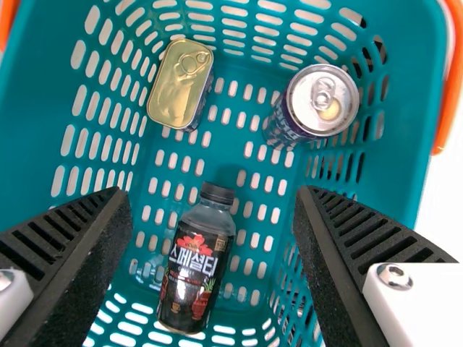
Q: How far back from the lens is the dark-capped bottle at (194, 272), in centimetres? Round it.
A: I'd estimate 30 centimetres.
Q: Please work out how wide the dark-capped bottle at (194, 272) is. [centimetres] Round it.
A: I'd put it at 6 centimetres.
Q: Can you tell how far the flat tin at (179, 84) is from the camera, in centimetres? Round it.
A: The camera is 32 centimetres from the flat tin at (179, 84).
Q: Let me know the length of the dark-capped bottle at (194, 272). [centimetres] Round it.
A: Roughly 16 centimetres at its longest.
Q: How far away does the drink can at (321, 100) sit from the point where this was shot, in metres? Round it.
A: About 0.21 metres.
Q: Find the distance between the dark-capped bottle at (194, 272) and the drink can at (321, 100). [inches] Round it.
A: approx 8 inches
